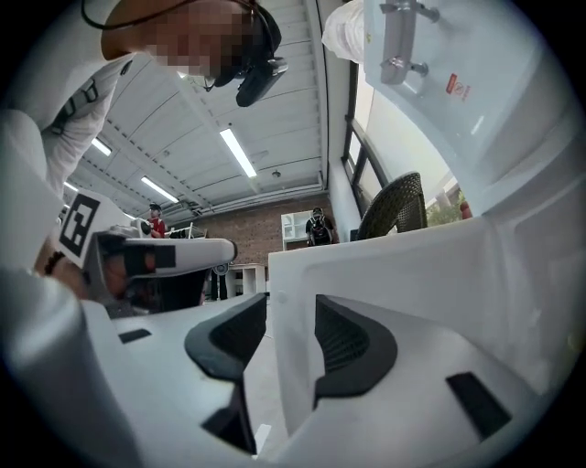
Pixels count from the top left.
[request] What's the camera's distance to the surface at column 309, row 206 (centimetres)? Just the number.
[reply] 357.6
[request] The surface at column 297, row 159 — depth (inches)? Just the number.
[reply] 114.3
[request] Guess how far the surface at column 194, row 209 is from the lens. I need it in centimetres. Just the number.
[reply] 384.4
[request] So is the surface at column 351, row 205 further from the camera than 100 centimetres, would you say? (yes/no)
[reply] yes
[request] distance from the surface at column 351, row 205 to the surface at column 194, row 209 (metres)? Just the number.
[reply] 4.441
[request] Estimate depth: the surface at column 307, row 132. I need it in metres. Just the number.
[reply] 2.273
